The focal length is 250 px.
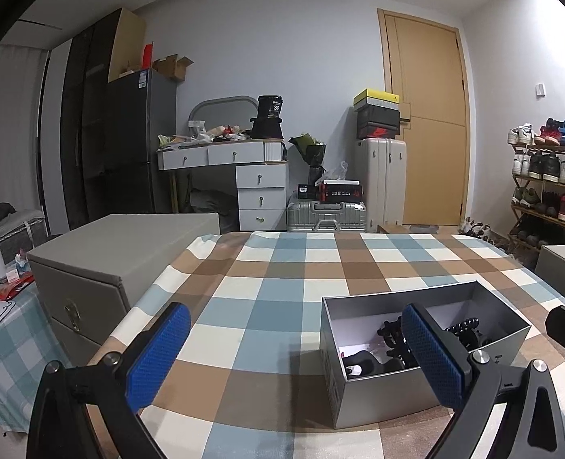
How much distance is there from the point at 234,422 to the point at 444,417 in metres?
0.168

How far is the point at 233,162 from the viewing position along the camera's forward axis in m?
1.605

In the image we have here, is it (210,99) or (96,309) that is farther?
(210,99)

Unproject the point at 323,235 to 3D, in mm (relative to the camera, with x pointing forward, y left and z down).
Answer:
(571, -94, 15)

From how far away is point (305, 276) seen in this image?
1.269ft

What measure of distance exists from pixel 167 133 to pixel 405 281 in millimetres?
2108

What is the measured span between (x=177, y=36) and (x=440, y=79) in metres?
2.540

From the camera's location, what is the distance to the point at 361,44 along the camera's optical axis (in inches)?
65.35

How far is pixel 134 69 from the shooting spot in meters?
1.669

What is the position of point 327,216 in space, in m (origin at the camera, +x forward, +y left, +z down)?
(1.430, -0.260, -0.073)

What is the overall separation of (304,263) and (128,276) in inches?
11.42

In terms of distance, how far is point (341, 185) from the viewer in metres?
1.392

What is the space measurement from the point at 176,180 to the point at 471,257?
1.998 meters

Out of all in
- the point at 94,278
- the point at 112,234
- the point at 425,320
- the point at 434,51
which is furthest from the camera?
the point at 434,51

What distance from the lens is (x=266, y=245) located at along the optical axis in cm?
52.1

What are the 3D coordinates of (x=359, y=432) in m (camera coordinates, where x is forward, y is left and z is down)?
(0.132, -0.054, 0.149)

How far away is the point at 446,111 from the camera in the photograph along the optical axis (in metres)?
1.749

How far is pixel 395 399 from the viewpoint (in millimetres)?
126

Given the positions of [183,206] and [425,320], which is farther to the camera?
[183,206]

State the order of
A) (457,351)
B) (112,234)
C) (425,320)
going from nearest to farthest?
(457,351) < (425,320) < (112,234)

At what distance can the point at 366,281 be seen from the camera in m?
0.358

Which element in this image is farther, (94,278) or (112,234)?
(112,234)

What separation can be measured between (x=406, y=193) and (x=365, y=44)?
142.3 cm
